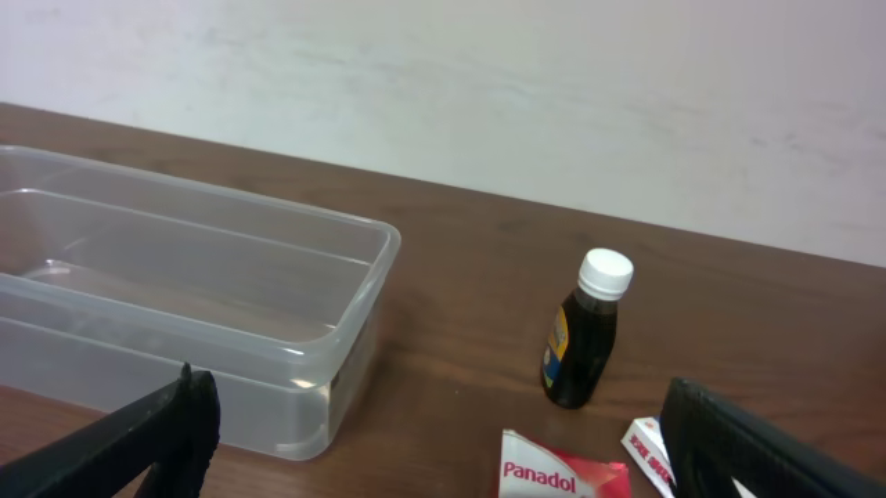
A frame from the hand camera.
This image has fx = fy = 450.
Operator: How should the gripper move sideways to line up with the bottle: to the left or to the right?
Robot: right
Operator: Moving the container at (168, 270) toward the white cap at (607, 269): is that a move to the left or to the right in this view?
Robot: right
